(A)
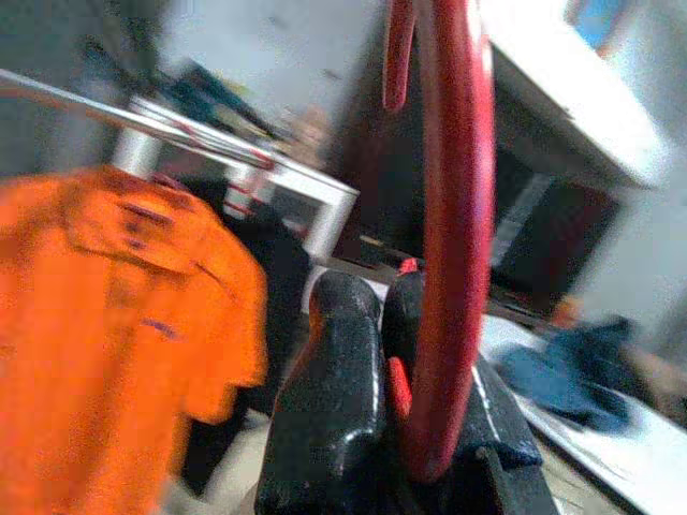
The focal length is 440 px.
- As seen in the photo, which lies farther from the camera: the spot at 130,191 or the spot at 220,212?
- The spot at 220,212
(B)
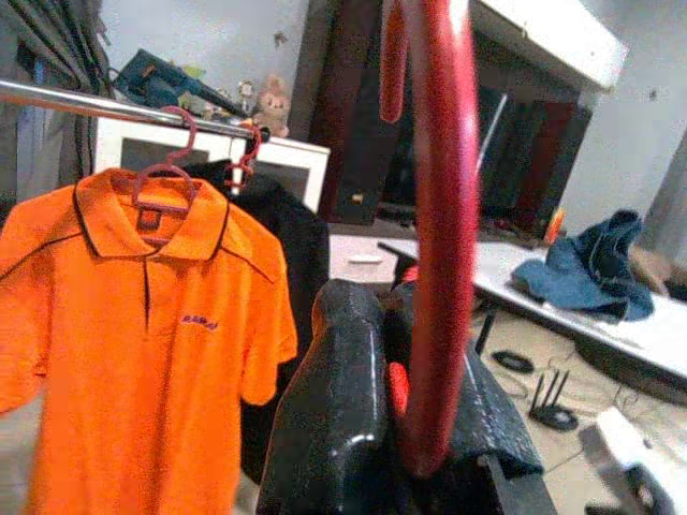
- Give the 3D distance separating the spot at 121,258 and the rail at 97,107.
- 19.6 cm
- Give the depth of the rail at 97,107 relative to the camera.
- 44.9 cm
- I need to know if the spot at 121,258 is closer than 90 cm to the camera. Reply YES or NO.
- YES
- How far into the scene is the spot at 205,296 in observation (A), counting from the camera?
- 63.1 cm
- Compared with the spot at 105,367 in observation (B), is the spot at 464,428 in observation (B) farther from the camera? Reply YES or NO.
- NO
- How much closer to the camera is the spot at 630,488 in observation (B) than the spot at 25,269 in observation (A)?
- 35.6 cm
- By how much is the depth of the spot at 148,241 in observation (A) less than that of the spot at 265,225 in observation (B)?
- 12.2 cm
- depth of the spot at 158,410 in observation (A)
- 65.0 cm
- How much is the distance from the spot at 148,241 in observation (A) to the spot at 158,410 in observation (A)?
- 25.6 cm
